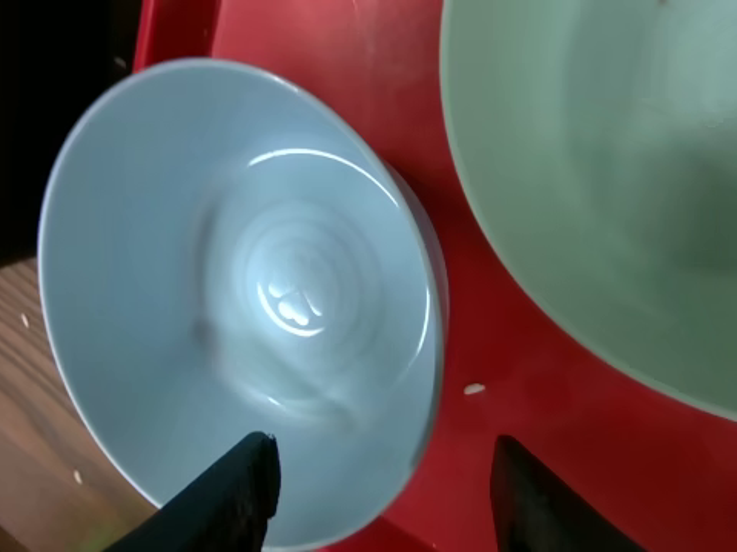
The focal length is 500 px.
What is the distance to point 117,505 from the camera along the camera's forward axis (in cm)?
22.9

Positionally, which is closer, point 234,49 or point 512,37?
point 512,37

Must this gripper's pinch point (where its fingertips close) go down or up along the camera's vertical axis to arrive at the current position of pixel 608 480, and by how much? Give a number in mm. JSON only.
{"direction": "down", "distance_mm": 20}

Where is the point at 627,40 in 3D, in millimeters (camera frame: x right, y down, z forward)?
(59, -53, 110)

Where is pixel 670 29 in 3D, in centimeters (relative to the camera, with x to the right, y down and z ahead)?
(6.6, -5.4, 10.7)

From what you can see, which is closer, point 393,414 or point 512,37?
point 512,37

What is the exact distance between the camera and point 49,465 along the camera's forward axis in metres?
0.248

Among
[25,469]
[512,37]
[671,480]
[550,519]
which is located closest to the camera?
[550,519]

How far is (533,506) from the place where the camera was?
0.223 ft

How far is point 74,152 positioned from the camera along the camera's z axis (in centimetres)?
12.3

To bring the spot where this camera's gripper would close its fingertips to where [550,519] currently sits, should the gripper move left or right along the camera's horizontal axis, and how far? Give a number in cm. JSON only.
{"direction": "right", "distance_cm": 2.1}

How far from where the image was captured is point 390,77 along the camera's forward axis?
0.447ft

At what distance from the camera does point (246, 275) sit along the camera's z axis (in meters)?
0.161

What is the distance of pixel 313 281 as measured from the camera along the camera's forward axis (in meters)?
0.153

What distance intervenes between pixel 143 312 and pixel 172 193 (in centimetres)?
3.9

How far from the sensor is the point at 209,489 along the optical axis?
0.227 ft

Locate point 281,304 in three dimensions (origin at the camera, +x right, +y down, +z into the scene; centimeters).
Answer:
(-2.7, 0.9, 15.9)

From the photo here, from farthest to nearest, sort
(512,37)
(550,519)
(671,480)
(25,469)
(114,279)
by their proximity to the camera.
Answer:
(25,469)
(114,279)
(671,480)
(512,37)
(550,519)

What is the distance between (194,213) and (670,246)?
0.129 metres

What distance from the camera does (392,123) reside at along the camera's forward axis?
0.455ft

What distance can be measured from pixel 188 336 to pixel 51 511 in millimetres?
170

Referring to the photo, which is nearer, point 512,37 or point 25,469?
point 512,37

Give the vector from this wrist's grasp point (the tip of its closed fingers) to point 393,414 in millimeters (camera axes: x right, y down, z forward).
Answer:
(5, 5, 46)

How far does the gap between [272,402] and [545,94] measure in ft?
0.397

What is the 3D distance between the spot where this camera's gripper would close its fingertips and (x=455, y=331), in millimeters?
56

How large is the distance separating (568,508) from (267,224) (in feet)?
0.381

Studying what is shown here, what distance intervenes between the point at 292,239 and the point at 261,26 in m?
0.065
